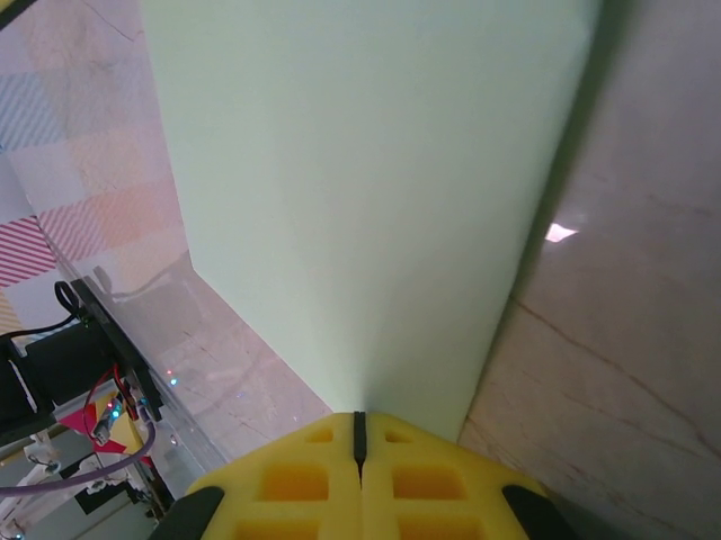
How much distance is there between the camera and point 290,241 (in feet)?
0.293

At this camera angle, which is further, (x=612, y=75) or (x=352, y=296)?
(x=352, y=296)

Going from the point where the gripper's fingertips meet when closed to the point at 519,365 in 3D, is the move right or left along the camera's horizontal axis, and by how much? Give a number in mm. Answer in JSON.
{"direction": "right", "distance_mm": 20}

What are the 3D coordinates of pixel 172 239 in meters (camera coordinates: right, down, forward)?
(-0.061, -0.011, 0.149)

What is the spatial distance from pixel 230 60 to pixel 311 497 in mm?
76

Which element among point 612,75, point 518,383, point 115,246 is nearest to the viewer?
point 612,75

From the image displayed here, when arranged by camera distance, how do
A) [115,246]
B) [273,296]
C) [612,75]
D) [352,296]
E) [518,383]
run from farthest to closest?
[115,246]
[273,296]
[352,296]
[518,383]
[612,75]

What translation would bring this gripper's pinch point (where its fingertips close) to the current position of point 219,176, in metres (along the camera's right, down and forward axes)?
(-0.033, -0.057, 0.009)

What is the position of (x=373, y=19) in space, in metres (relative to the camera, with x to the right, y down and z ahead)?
(0.002, -0.029, 0.051)

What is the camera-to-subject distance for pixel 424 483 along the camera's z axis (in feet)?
0.229

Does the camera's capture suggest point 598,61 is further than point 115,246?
No

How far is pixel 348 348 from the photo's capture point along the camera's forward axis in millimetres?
89

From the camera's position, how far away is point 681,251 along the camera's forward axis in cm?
3.7

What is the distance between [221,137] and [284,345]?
53 millimetres

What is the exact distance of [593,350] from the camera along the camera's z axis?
4.8 cm

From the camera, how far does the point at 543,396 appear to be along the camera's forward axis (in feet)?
0.182

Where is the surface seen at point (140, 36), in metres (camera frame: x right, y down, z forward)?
(-0.050, -0.054, 0.101)

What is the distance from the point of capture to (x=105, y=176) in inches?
7.30

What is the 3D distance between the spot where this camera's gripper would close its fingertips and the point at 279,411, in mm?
54

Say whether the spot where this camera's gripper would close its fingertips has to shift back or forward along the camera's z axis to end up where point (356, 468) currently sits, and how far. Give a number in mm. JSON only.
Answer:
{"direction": "back", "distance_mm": 25}

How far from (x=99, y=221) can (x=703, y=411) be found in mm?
266

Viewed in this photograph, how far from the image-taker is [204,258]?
0.133 m

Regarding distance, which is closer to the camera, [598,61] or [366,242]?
[598,61]

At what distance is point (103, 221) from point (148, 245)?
73mm

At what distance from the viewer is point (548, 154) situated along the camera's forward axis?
0.139 ft

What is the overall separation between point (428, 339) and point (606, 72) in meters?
0.043

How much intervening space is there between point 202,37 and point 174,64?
0.055ft
